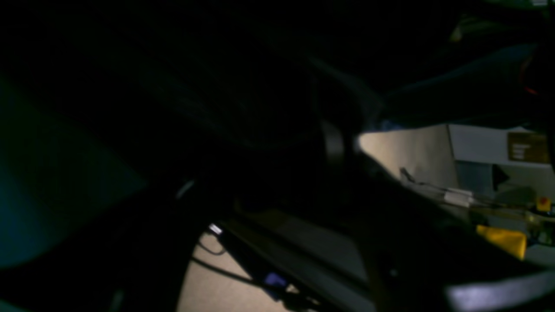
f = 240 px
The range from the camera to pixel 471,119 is 0.648 m.
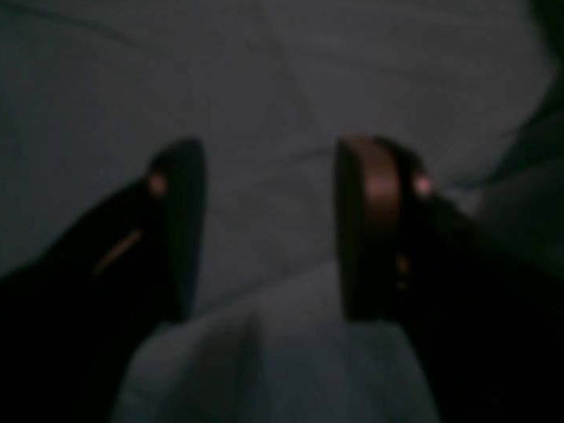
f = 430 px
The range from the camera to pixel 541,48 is 0.144 m.
